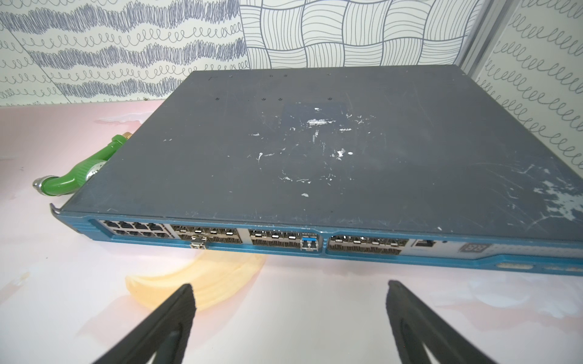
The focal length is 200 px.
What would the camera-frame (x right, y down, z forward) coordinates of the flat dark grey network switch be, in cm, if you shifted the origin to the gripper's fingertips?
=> [2.7, -7.7, 11.9]
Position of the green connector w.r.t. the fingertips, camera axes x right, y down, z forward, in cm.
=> [-23.3, -5.8, 13.8]
